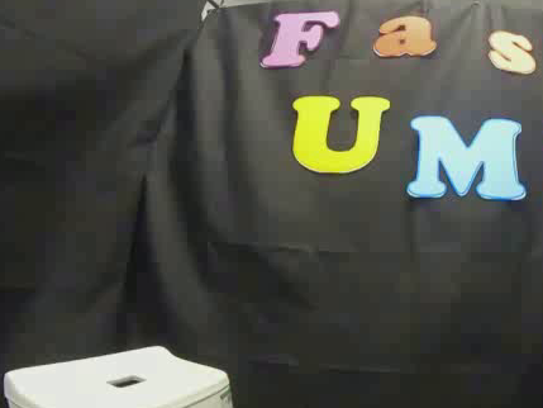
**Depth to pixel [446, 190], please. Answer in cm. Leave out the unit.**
108.5

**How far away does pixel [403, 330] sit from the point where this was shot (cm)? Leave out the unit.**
104.8

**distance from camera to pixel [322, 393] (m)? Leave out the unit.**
1.094

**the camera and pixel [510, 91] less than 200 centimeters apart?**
yes

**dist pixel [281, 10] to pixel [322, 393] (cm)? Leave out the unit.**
150.5

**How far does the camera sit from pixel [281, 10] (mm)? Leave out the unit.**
1440

